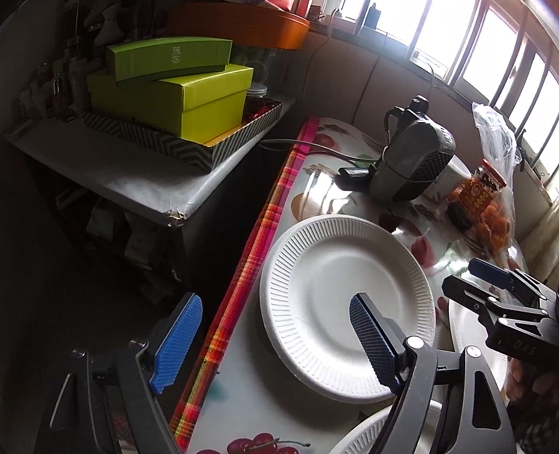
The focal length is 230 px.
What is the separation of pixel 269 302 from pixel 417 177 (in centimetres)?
23.1

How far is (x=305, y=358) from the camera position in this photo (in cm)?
13.6

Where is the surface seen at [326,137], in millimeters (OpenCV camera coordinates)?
(86, -164, 387)

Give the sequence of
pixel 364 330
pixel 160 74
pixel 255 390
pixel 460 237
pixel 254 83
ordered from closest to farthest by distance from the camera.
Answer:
1. pixel 364 330
2. pixel 255 390
3. pixel 160 74
4. pixel 460 237
5. pixel 254 83

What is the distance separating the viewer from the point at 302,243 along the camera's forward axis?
0.654 ft

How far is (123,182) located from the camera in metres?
0.222

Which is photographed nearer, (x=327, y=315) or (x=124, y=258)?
(x=327, y=315)

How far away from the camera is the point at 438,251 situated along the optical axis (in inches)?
10.63

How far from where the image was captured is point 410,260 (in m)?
0.214

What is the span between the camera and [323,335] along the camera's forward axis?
0.163 metres

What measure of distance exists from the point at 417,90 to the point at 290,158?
1.428 feet

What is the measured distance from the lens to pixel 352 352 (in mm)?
157

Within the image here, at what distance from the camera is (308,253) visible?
20.2 centimetres

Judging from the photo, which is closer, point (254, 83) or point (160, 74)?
point (160, 74)

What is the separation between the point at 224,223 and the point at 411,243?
314mm

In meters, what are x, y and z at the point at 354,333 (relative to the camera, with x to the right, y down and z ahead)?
(0.064, 0.089, 0.169)

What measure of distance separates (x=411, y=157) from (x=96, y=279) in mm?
1008
